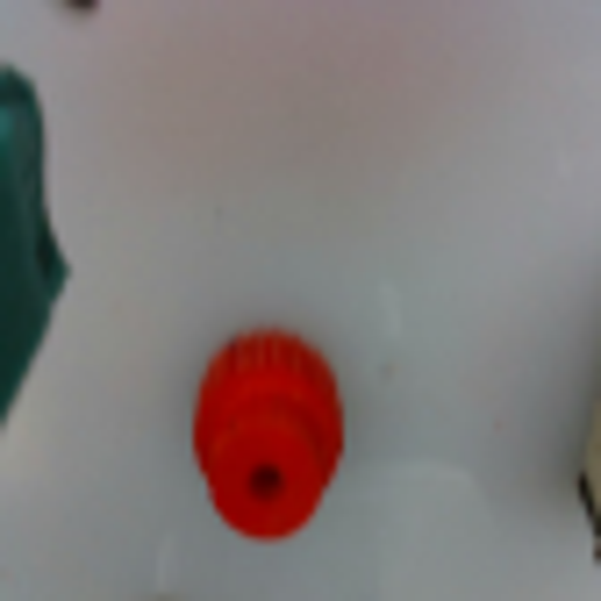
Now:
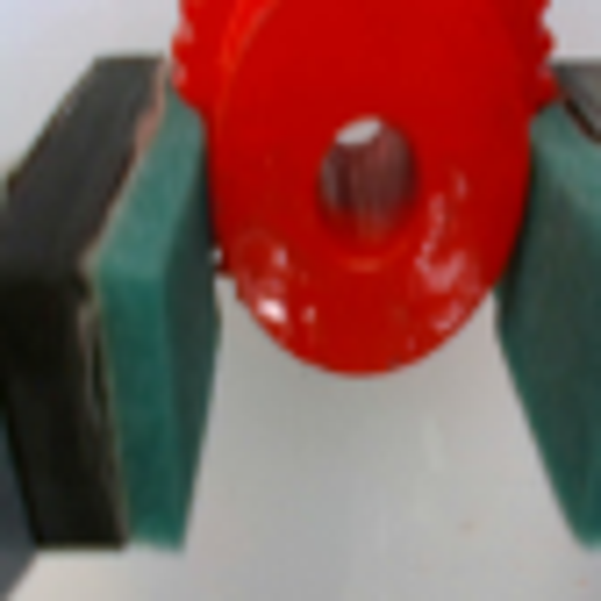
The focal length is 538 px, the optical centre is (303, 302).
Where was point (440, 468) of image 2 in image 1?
[394, 533]
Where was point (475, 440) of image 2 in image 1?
[436, 511]
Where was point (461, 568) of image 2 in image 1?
out of view
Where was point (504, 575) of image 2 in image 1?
out of view
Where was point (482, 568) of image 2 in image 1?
out of view
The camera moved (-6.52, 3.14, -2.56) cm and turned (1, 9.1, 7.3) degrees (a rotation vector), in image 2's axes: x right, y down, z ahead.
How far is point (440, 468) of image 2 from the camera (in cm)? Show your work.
Same point in image 1: (394, 533)
Lens distortion: too large to triangulate
Depth by eye ≈ 33.6 cm
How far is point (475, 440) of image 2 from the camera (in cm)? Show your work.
Same point in image 1: (436, 511)
Lens distortion: too large to triangulate
Depth by eye ≈ 32.8 cm
